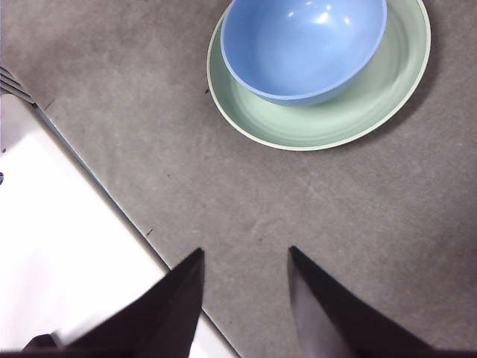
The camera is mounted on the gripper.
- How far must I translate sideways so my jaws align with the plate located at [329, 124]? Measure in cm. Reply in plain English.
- The left-right offset of the plate with respect to the end effector is 7.7 cm to the right.
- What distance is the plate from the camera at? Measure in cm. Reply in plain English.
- The distance from the camera to the plate is 30.8 cm.
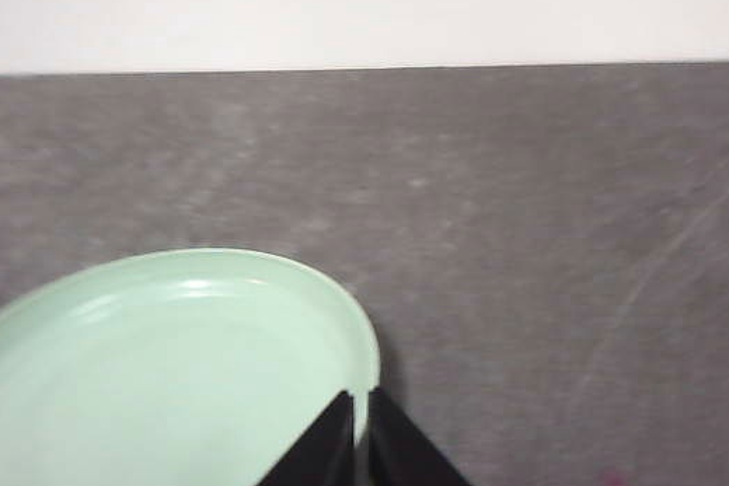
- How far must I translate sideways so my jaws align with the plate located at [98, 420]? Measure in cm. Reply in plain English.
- The left-right offset of the plate with respect to the end effector is 11.6 cm to the left.
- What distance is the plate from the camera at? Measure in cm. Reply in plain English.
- The distance from the camera to the plate is 28.4 cm.
